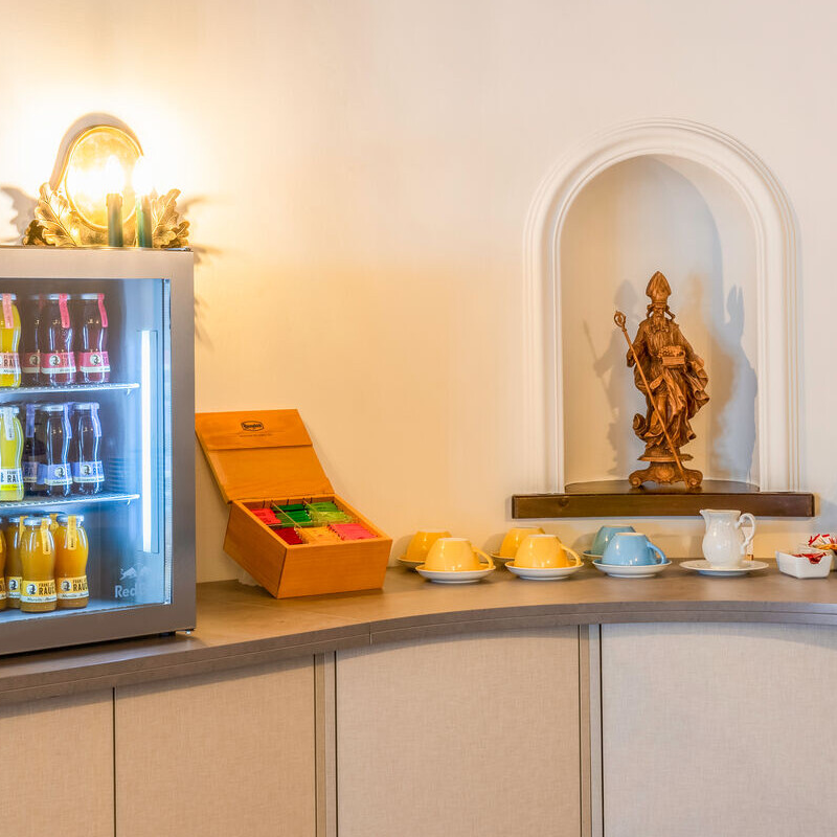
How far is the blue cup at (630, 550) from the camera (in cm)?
361.9
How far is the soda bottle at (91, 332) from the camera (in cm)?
287.7
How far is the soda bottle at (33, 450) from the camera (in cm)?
281.1
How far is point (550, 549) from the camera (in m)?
3.580
